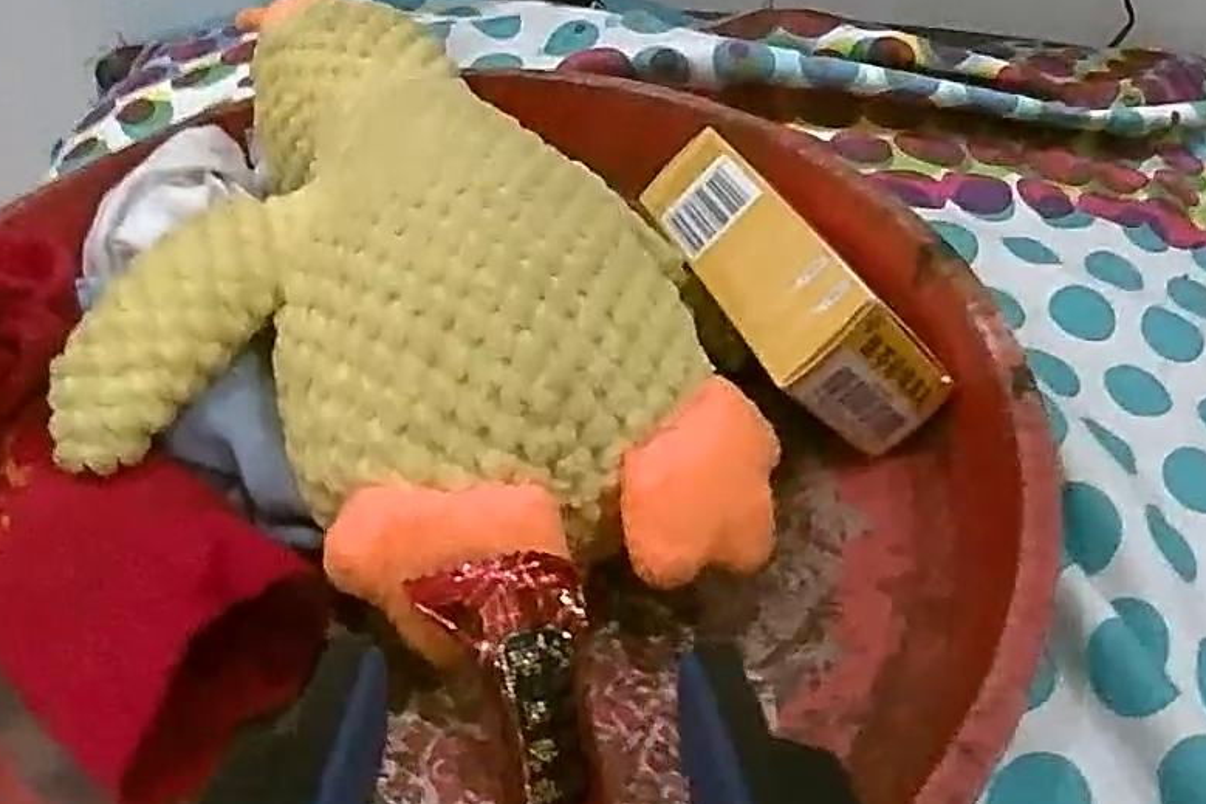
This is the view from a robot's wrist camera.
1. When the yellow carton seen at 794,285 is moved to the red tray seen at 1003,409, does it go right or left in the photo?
right
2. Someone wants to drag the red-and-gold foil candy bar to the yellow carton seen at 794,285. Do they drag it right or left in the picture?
right
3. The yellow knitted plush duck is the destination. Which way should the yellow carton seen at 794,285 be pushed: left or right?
left
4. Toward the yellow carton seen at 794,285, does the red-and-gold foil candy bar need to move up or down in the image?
up
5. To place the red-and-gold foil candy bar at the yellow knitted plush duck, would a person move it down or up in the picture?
up
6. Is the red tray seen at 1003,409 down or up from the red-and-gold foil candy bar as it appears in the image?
up
